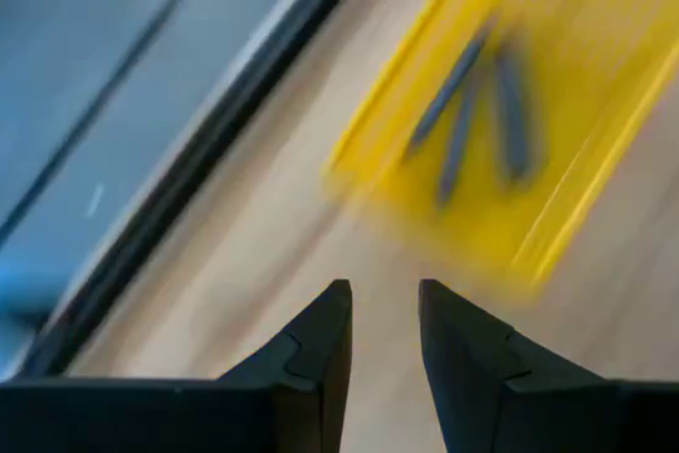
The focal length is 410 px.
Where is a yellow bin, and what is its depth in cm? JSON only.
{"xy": [605, 45], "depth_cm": 22.4}
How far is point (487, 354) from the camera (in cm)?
6.7
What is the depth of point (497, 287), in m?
0.220
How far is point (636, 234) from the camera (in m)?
0.207
